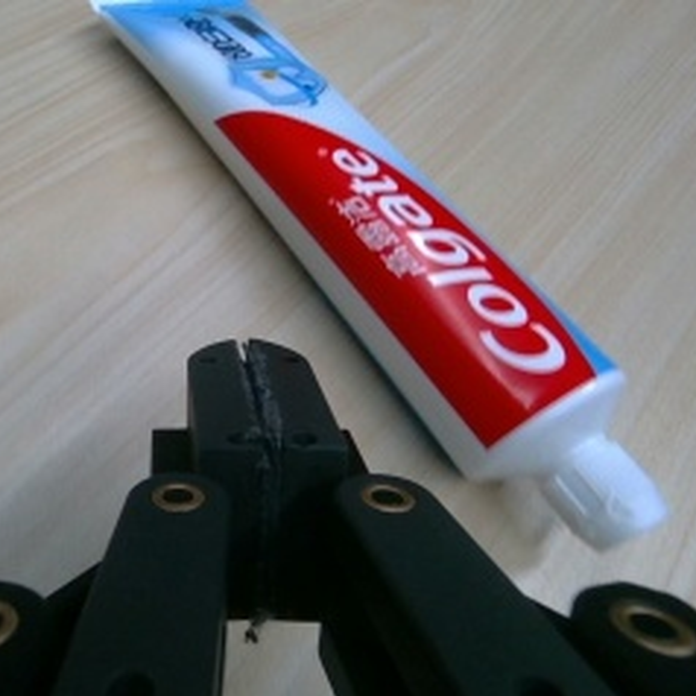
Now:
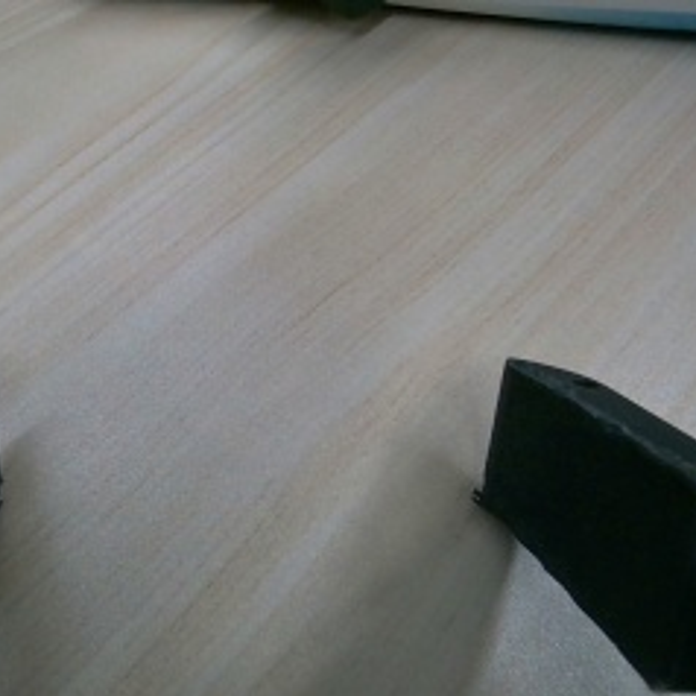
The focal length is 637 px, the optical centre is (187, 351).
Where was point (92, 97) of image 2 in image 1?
[92, 258]
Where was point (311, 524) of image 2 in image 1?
[282, 656]
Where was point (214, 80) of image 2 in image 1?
[197, 244]
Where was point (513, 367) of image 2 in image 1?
on the gripper
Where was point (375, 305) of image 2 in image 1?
hidden
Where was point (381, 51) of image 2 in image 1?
hidden
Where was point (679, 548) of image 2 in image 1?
on the gripper
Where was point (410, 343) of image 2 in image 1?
hidden
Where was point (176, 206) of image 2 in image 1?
[168, 367]
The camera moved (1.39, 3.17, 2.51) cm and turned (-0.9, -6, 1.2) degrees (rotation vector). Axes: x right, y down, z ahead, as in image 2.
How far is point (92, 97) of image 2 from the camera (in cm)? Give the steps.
Same point in image 1: (92, 258)
Lens distortion: small
Without the rotation = (92, 258) rotated by (0.9, 6, -1.2) degrees = (157, 250)
Disparity in y = 250 - 97 = 153 px
Pixels from centre = 250 - 351 = -101 px
Depth = (focal length · move down - pixels from centre · move ahead) / disparity = (637 · 3.17 - (-101) · 2.51) / 153 = (2019.29 - (-253.51)) / 153 = 2272.8 / 153 = 14.9 cm
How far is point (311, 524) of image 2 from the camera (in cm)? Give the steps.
Same point in image 1: (282, 656)
Lens distortion: small
Without the rotation = (282, 656) rotated by (0.9, 6, -1.2) degrees = (357, 648)
Disparity in y = 648 - 524 = 124 px
Pixels from centre = 648 - 351 = 297 px
Depth = (focal length · move down - pixels from centre · move ahead) / disparity = (637 · 3.17 - 297 · 2.51) / 124 = (2019.29 - 745.47) / 124 = 1273.82 / 124 = 10.3 cm
